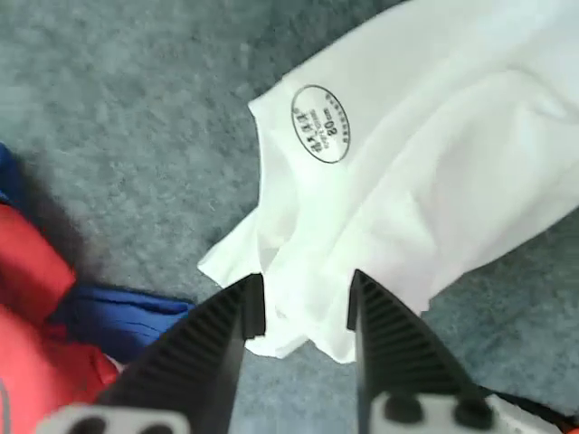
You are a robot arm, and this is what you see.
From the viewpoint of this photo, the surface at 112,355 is 228 millimetres away.
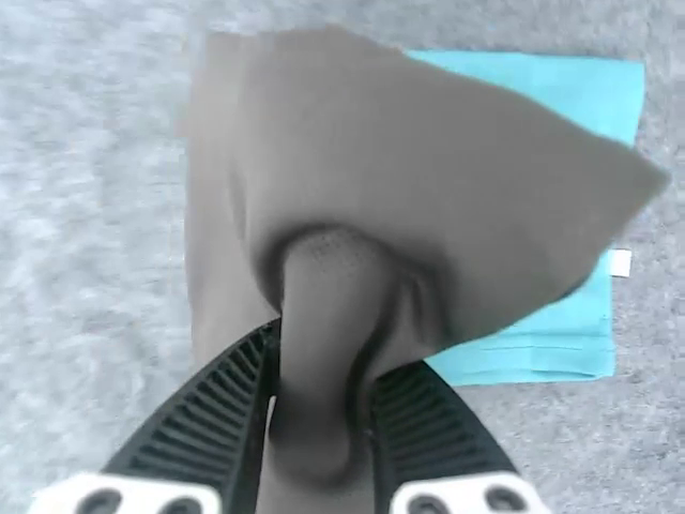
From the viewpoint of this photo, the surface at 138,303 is 255 millimetres away.
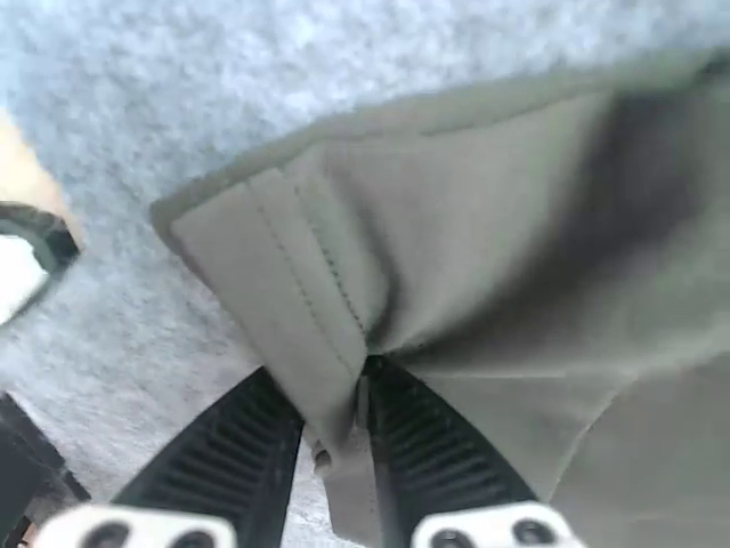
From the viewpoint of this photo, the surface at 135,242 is 102 millimetres away.
